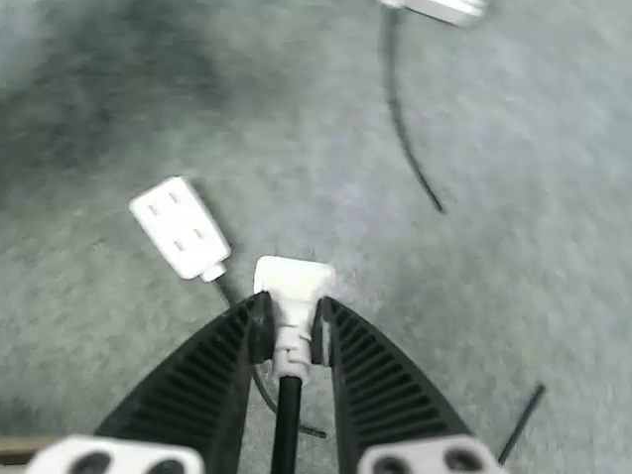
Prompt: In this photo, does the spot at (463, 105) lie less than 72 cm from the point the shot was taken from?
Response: yes

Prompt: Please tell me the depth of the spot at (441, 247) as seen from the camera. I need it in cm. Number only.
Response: 29.3

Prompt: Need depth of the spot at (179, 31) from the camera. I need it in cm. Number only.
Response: 24.5

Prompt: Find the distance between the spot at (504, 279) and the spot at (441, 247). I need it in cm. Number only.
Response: 5.5

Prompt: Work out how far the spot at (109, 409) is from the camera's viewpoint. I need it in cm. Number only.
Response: 25.3

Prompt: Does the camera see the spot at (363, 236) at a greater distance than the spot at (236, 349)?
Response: yes

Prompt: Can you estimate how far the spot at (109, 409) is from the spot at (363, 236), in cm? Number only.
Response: 17.6

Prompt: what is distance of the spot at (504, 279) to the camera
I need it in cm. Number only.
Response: 30.7

